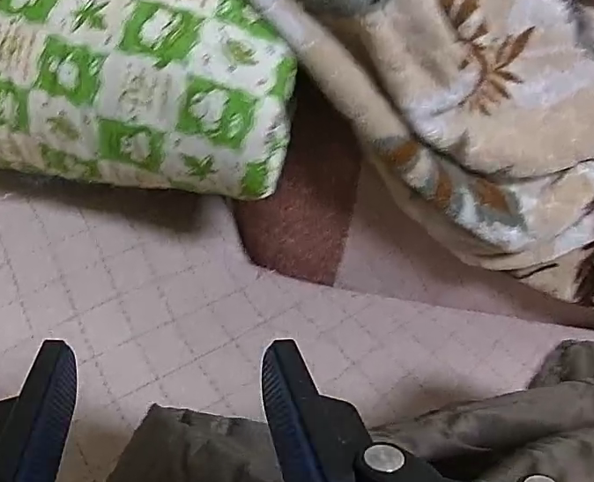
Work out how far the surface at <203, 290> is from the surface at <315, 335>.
Looks like 95 mm.
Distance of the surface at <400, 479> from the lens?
76 mm, roughly.
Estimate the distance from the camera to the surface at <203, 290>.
The surface at <203, 290> sits about 419 mm away.
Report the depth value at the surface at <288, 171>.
445 mm or so.
